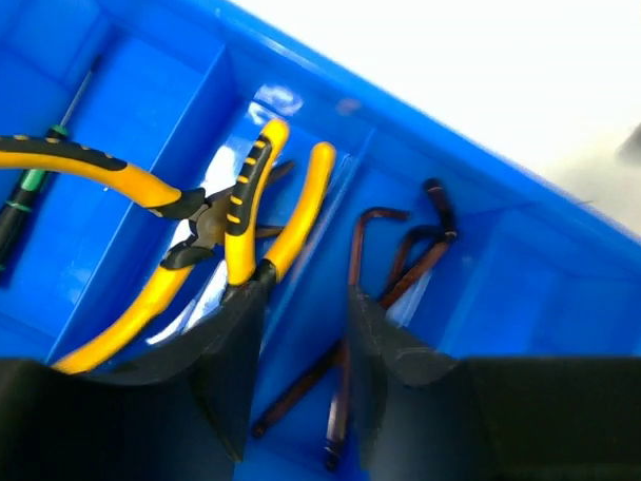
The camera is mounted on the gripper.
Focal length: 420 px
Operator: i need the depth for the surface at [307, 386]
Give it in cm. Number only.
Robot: 24
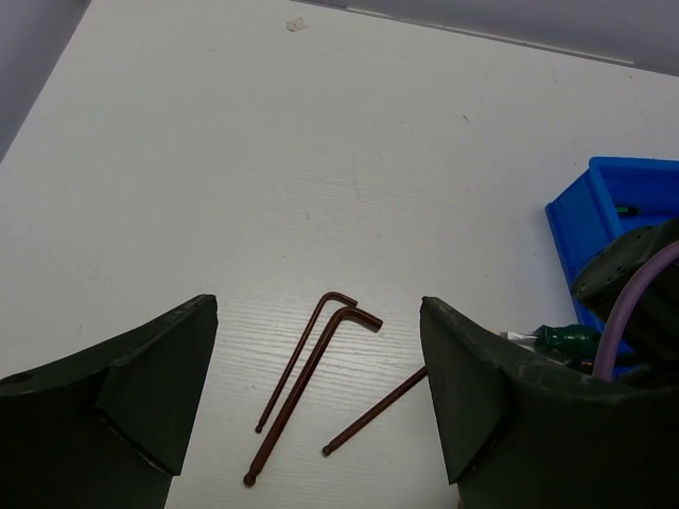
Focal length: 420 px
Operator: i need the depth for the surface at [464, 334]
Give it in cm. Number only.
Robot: 10
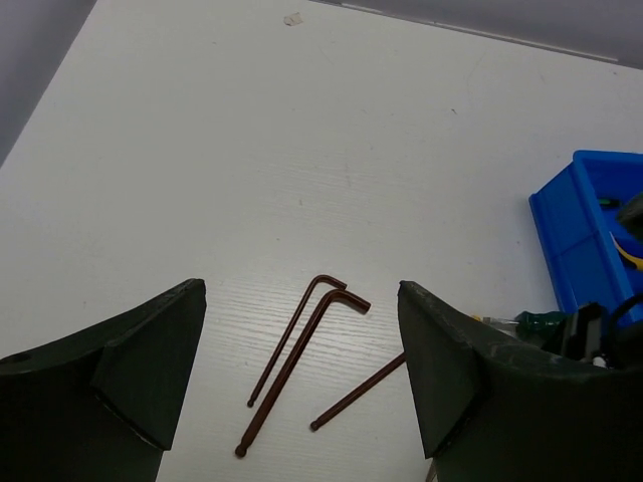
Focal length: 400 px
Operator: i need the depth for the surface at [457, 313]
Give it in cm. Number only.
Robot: 11
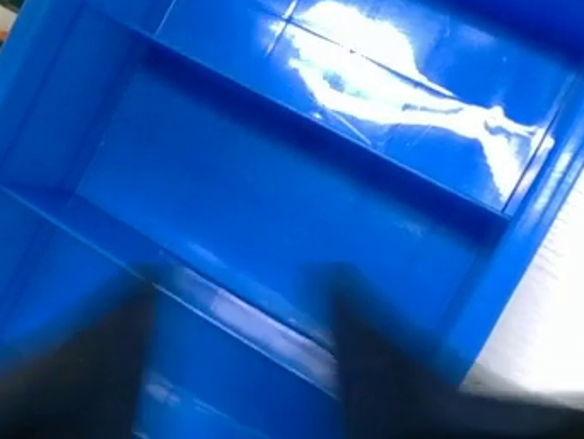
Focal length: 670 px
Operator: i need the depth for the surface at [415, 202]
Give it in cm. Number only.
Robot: 29
